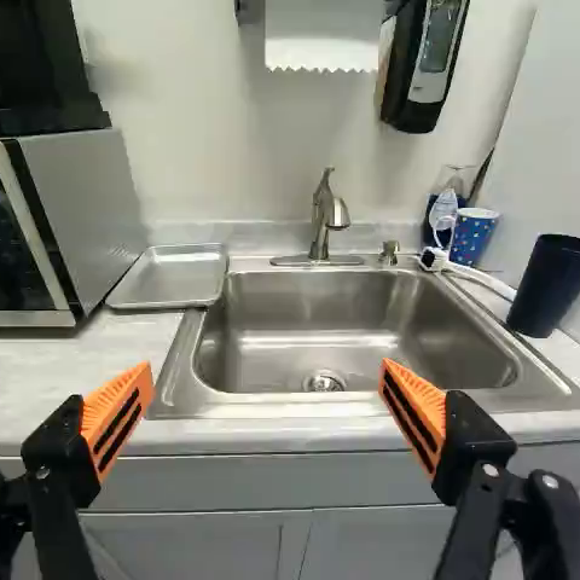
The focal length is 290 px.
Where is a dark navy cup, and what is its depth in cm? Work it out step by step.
Location: (554, 284)
Edge pixels: (534, 338), (574, 237)
Apparent size = sqrt((574 - 534)^2 + (338 - 237)^2) = 109 px
True size: about 18.2 cm
Distance = focal length * true size / apparent size = 290 * 18.2 / 109 = 48.4 cm
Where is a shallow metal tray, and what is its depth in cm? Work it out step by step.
Location: (173, 277)
Edge pixels: (121, 279), (226, 274)
Apparent size = sqrt((226 - 121)^2 + (279 - 274)^2) = 105 px
True size: about 24.0 cm
Distance = focal length * true size / apparent size = 290 * 24.0 / 105 = 66.3 cm
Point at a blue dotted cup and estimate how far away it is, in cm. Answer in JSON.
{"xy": [473, 236], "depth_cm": 68.7}
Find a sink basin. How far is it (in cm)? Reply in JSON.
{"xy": [348, 328], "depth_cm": 80.8}
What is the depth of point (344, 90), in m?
0.683
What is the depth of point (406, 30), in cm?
56.5
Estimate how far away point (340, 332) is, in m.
0.801
